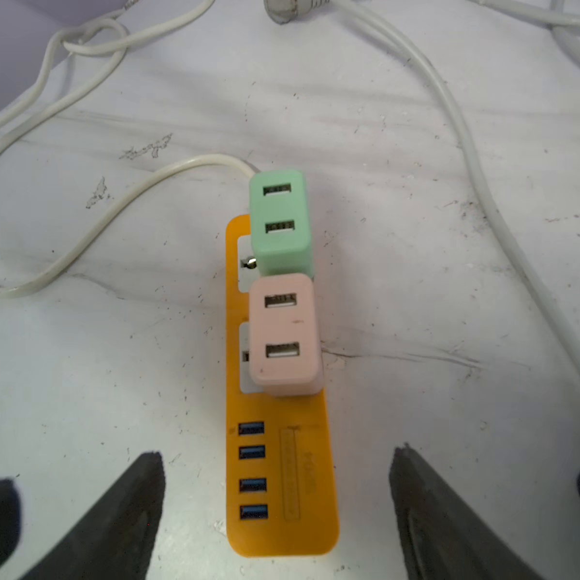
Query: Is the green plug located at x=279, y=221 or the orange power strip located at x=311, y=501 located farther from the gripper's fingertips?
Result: The green plug
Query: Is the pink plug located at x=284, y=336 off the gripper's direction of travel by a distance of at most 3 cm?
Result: Yep
